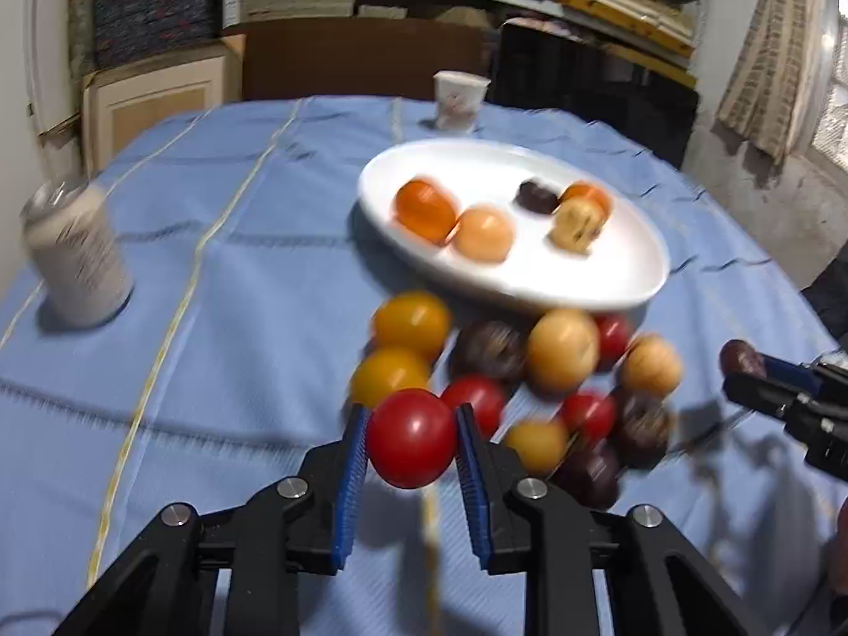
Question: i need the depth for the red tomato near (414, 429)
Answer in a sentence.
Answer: The range from the camera to the red tomato near (414, 429) is 10.4 cm.

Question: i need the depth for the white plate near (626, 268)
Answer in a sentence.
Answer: The range from the camera to the white plate near (626, 268) is 27.9 cm.

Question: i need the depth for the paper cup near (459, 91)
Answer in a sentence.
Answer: The range from the camera to the paper cup near (459, 91) is 43.7 cm.

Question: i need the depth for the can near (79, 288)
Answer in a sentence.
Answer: The range from the camera to the can near (79, 288) is 17.0 cm.

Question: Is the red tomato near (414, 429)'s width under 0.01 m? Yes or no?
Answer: no

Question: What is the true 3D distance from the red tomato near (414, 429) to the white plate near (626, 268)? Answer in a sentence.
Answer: The vector from the red tomato near (414, 429) to the white plate near (626, 268) has a length of 25.9 cm.

